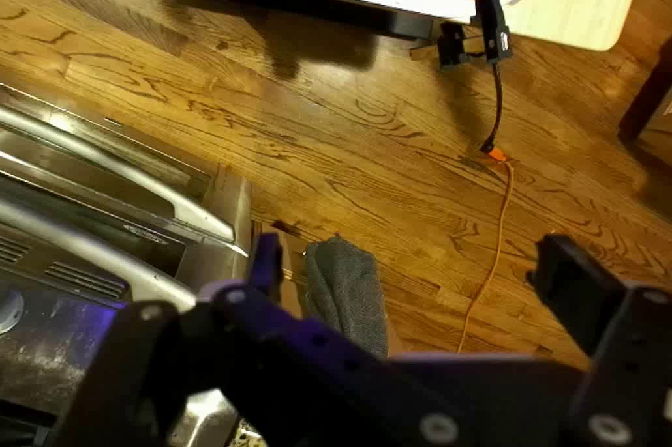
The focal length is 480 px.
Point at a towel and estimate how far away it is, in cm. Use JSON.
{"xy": [344, 284], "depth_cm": 88.0}
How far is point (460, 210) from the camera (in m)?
1.513
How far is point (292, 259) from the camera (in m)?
1.154
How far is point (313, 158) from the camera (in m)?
1.410
